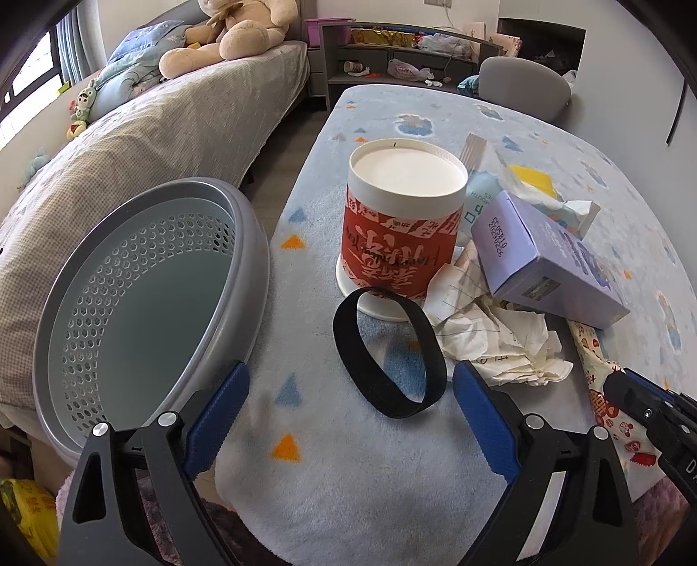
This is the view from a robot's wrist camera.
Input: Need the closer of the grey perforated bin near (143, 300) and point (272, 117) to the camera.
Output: Looks like the grey perforated bin near (143, 300).
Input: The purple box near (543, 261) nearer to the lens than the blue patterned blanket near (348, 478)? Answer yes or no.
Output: Yes.
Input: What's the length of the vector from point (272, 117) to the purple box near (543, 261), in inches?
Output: It's about 45.1 in.
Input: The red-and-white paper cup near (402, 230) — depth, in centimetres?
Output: It's about 10.5 cm away.
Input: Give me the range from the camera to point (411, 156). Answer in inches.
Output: Around 4.3 in.
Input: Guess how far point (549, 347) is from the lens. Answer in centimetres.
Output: It's 10.9 cm away.
